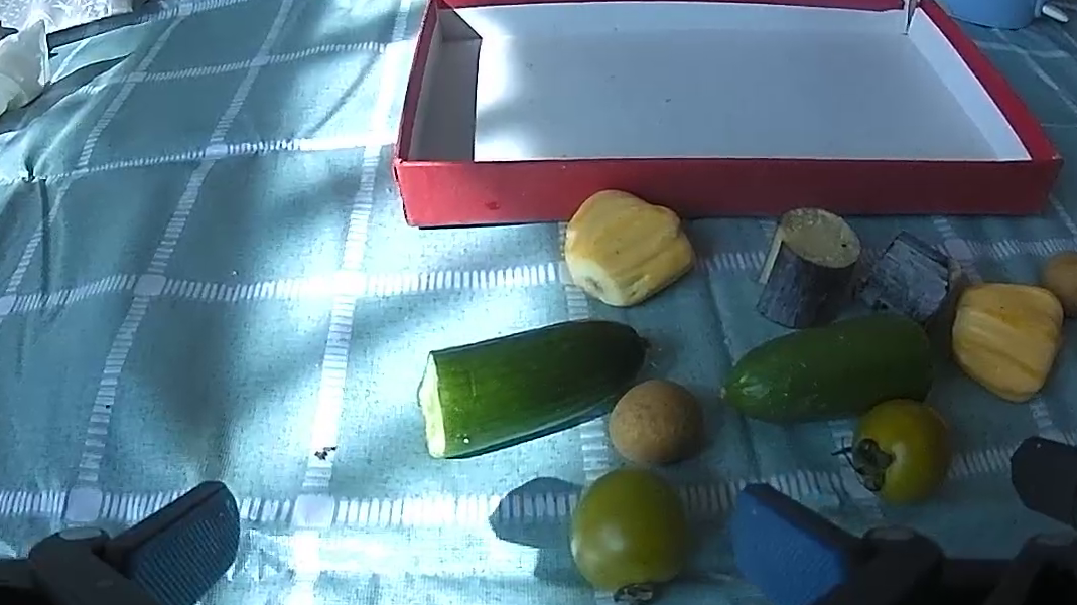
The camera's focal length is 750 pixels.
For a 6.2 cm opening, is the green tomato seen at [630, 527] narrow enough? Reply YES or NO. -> YES
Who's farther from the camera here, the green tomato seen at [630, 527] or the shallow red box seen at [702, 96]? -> The shallow red box
